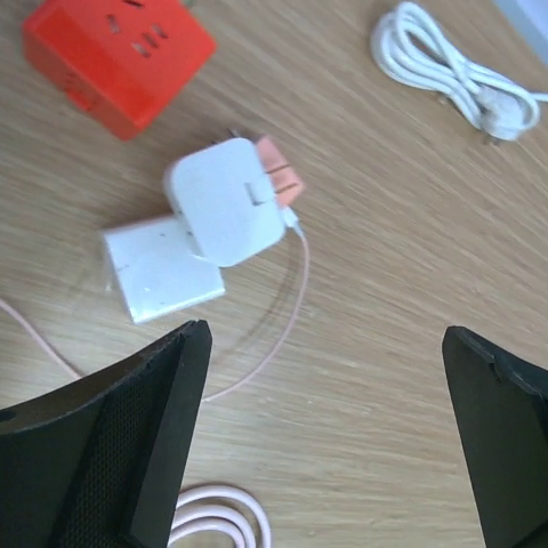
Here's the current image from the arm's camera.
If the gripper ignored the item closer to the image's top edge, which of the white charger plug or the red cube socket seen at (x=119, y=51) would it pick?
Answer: the white charger plug
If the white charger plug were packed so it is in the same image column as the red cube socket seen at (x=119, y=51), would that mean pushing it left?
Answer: yes
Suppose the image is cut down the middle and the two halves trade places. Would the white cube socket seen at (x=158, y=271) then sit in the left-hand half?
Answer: no
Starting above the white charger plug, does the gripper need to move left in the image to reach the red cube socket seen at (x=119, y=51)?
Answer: yes
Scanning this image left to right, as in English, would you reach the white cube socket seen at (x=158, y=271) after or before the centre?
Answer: before
